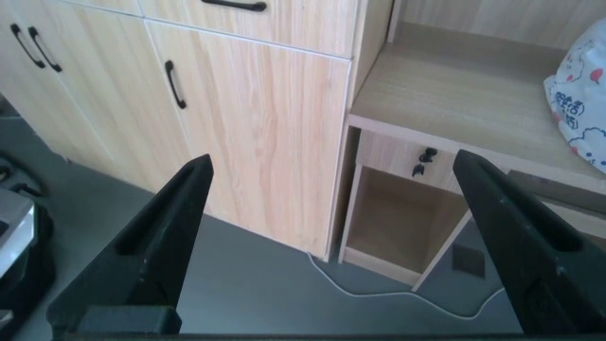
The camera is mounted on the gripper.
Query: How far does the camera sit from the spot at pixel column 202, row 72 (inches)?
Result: Around 28.3 inches
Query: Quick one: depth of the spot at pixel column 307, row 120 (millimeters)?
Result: Around 695 millimeters
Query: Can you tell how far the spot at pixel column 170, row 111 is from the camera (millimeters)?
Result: Around 887 millimeters
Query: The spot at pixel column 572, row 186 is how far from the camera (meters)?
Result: Around 0.581 meters
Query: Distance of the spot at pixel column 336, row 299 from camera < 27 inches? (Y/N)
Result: N
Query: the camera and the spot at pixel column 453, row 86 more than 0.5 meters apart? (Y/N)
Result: Y
